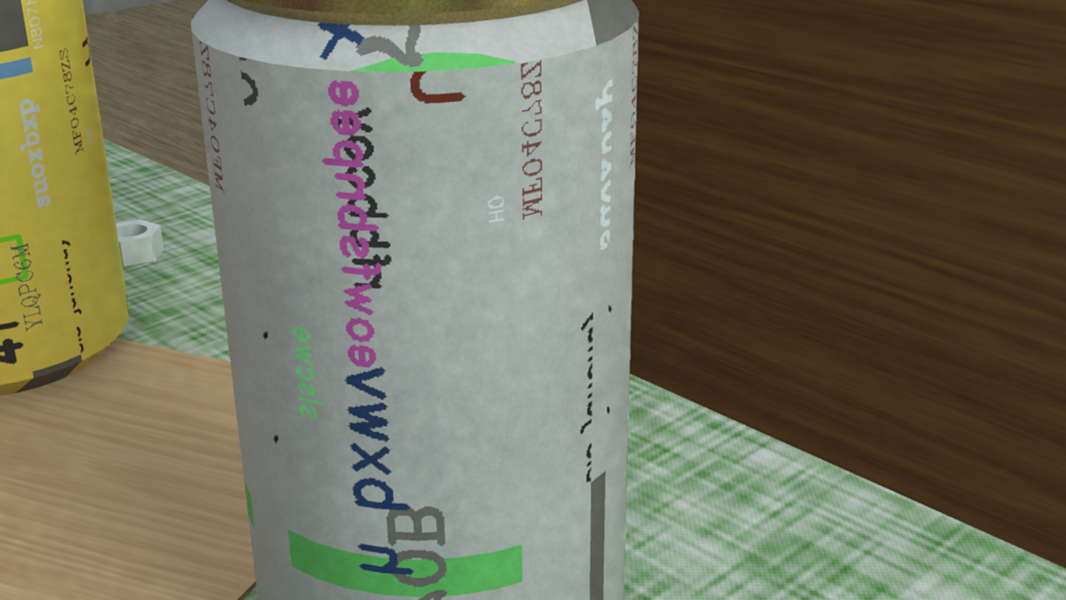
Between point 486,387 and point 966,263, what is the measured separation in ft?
1.412

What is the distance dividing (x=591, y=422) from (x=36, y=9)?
0.575ft

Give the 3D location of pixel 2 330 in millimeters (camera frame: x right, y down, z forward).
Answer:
(-128, 7, 325)

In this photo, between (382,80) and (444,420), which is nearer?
(382,80)

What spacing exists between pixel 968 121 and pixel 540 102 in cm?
42.0

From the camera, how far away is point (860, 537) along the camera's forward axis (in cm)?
28.2

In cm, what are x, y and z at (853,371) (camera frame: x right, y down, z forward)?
(15.3, 3.4, 64.4)

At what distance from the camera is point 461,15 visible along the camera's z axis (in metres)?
0.179

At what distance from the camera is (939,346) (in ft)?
1.985

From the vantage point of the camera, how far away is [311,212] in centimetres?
18.8

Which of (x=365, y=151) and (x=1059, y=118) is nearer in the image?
(x=365, y=151)

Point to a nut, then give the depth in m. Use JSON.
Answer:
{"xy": [139, 242], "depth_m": 0.411}

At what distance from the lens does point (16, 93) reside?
0.307 meters

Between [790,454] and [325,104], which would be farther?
[790,454]

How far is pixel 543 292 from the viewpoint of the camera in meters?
0.197

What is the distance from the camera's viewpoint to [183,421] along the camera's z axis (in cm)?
32.5

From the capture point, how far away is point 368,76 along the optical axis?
178 millimetres

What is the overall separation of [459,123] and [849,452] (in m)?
0.518
